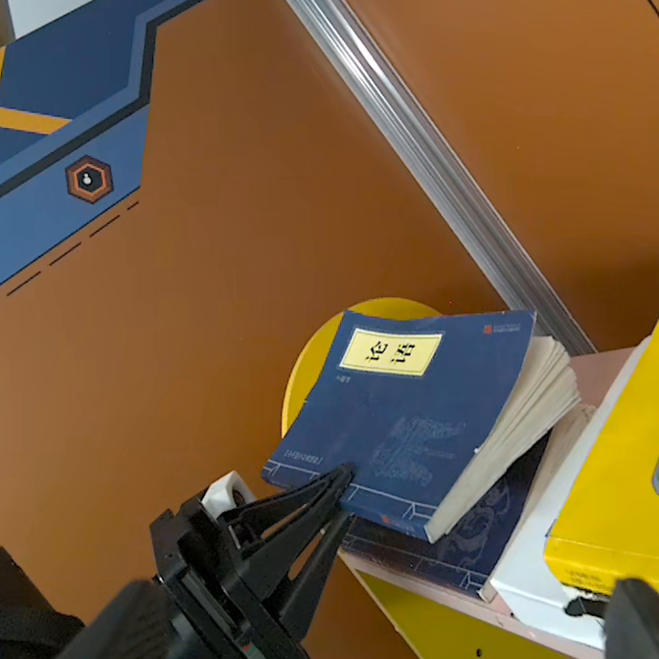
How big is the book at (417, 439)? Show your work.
True span ≈ 13.3 cm
Endpoints: (375, 520), (483, 314)
Span in the image = √((483 - 375)² + (520 - 314)²) = 233 px
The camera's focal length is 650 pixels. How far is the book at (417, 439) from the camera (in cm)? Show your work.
Depth = focal length · true span / span in the image = 650 · 13.3 / 233 = 37.1 cm
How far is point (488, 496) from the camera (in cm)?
38.8
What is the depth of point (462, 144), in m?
0.790
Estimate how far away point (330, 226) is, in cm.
75.5
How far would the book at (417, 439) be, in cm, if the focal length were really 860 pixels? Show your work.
Depth = focal length · true span / span in the image = 860 · 13.3 / 233 = 49.1 cm
